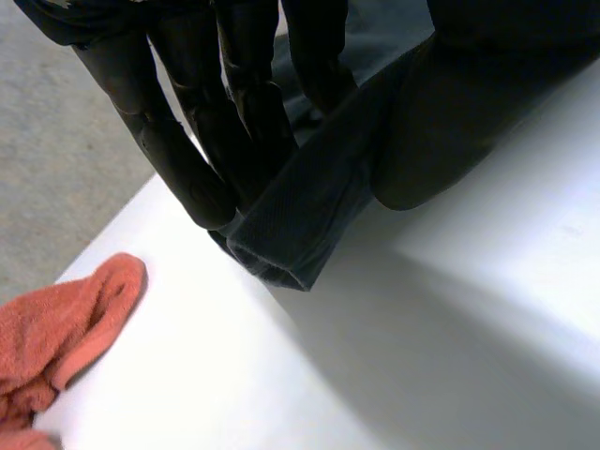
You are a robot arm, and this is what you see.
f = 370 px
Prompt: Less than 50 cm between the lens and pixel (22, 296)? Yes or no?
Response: yes

